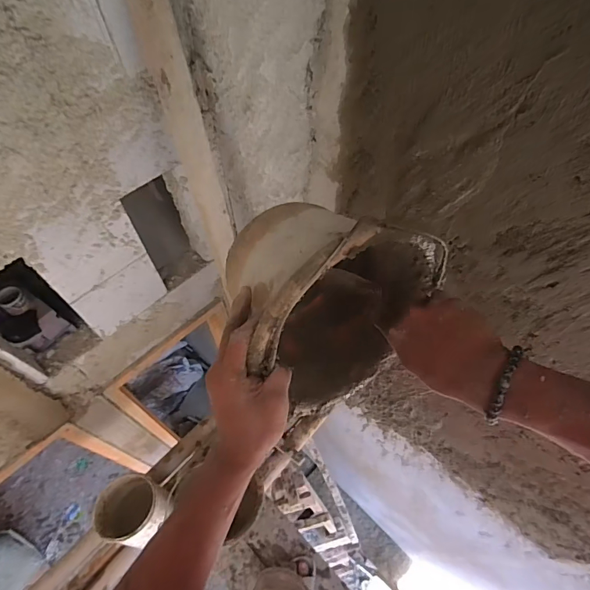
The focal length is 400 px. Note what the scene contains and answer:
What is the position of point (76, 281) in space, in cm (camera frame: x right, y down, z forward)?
(-53.2, -3.3, 103.8)

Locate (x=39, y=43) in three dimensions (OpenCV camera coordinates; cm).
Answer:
(-41.4, -40.9, 70.4)

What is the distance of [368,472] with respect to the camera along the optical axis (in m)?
2.03

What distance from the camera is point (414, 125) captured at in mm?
558

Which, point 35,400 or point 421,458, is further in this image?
point 421,458

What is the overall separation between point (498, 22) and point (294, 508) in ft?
4.94

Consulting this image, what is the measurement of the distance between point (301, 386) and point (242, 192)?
2.493 feet

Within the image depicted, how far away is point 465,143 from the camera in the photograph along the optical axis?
51.7 cm

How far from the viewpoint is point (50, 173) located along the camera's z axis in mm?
832

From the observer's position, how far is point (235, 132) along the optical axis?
978mm

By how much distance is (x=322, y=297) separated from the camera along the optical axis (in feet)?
1.87

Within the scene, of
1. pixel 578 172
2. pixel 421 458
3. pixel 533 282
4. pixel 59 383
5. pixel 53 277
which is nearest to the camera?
pixel 578 172

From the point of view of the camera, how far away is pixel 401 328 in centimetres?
36.4

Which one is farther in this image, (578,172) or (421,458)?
(421,458)

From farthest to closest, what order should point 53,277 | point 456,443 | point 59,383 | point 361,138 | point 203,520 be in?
point 59,383
point 456,443
point 53,277
point 361,138
point 203,520

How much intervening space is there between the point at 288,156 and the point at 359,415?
1061mm

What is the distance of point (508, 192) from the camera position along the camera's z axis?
51.1 centimetres

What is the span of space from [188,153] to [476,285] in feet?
2.10

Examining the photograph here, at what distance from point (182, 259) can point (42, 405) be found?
58.0 cm

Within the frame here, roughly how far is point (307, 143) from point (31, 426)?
1138mm

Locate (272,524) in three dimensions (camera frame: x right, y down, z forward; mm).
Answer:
(-66, 720, 1258)

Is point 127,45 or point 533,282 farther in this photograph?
point 127,45

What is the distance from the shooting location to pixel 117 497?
4.270ft
